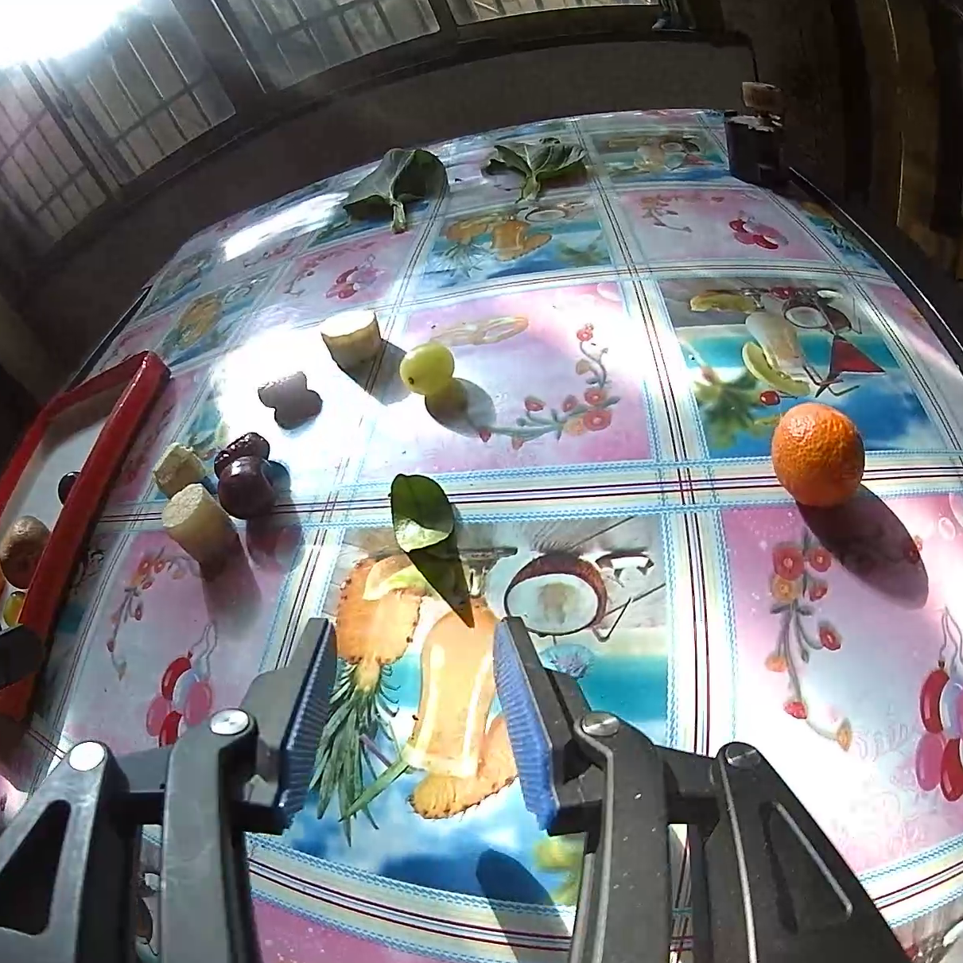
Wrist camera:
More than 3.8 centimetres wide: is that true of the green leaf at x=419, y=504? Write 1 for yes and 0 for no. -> 0
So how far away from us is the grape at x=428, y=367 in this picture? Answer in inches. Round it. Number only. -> 8
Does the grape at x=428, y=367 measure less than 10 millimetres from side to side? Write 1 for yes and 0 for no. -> 0
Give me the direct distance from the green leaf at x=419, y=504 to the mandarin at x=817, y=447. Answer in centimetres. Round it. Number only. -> 15
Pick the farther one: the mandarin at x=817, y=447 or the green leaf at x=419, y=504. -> green leaf
